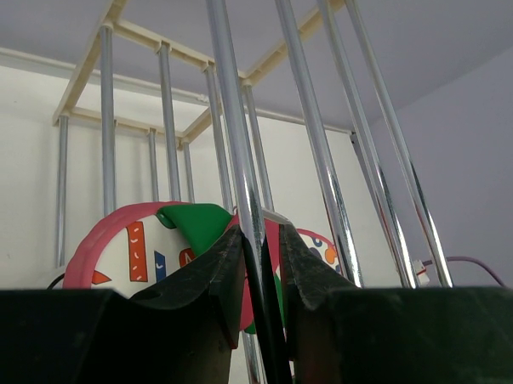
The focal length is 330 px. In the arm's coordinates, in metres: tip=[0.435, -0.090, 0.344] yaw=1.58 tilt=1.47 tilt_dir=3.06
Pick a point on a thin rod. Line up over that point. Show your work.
Thin rod: at (335, 206)
Where the gripper would land: (74, 325)
Offset right in the picture ≈ 0.037 m
Offset up in the picture ≈ 0.018 m
Picture right, in the arm's axes = (cos(yaw), sin(yaw)) = (cos(1.58), sin(1.58)) = (-0.009, 1.000)
Picture up, in the arm's axes = (-sin(yaw), cos(yaw)) = (-1.000, -0.009)
Move = offset right × picture right + offset up × picture up = 0.037 × (-0.009, 1.000) + 0.018 × (-1.000, -0.009) = (-0.018, 0.037) m
Goal = tip + move = (0.435, -0.090) + (-0.018, 0.037) = (0.417, -0.053) m
Distance to move = √((-0.018)² + 0.037²) = 0.041 m
Lined up already (within 0.02 m)? 0.041 ≥ 0.02, so no
